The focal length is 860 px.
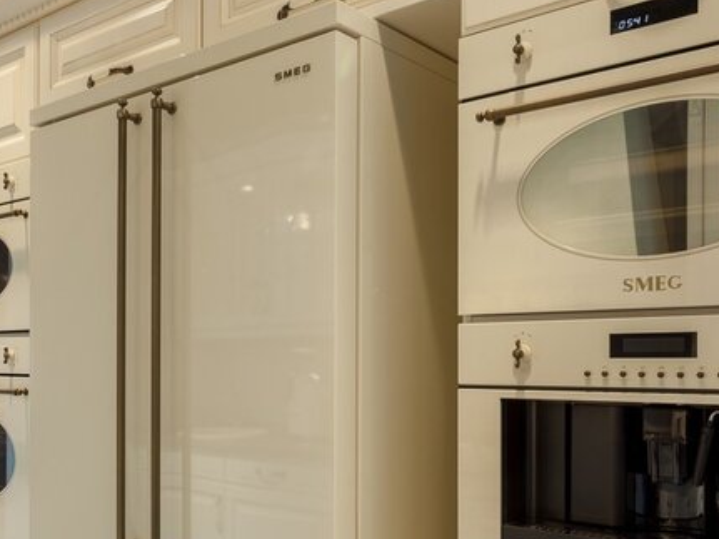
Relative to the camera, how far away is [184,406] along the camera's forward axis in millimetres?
1723

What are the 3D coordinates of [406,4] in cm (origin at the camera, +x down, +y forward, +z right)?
(-50, 176, 8)

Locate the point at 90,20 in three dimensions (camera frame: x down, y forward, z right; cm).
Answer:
(-68, 238, -75)

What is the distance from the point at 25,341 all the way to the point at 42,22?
0.93 m

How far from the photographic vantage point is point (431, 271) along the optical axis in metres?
1.85

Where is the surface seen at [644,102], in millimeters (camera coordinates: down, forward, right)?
(-255, 1495, 440)

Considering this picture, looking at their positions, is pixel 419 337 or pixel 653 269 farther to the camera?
pixel 419 337

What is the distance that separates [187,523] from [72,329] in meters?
0.57

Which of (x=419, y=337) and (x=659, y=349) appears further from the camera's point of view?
(x=419, y=337)

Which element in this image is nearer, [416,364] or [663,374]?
[663,374]

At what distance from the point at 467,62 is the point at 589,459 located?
0.74m

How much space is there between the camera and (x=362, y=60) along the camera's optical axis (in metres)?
1.68

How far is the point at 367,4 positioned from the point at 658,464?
3.37 feet

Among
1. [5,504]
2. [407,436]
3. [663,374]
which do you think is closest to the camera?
[663,374]

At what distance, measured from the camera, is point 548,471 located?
5.20 feet

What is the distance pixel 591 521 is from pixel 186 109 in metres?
1.11

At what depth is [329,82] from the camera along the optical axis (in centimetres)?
160

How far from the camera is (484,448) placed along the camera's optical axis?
156 centimetres

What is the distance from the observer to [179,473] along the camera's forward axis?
5.63ft

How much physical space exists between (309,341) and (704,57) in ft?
2.48

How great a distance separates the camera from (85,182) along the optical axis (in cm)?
197

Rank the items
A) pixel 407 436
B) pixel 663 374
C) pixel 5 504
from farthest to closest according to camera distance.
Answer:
pixel 5 504
pixel 407 436
pixel 663 374

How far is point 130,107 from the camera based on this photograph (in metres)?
1.91
